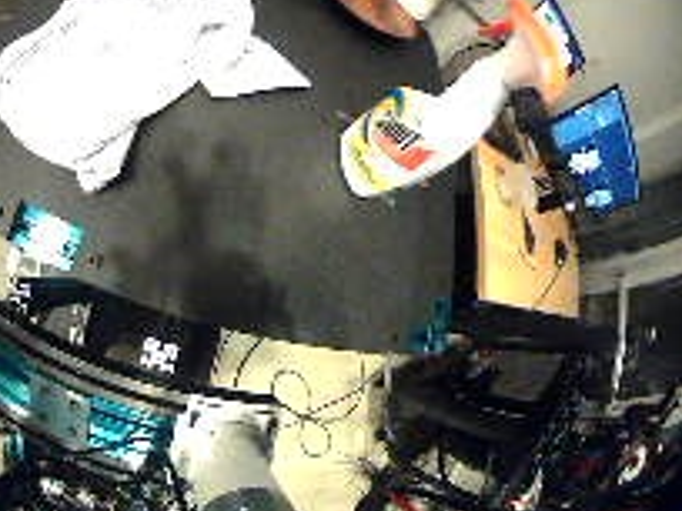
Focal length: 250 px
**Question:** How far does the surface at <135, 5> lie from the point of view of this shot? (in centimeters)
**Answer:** 12.9 centimeters

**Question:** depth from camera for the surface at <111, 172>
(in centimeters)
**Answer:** 16.5 centimeters

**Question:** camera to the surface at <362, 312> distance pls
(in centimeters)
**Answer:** 32.6 centimeters

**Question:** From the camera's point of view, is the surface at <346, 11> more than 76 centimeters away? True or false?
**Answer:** false

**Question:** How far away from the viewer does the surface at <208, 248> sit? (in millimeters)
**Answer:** 233 millimeters

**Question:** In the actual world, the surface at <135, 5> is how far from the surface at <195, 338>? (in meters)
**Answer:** 0.697 meters

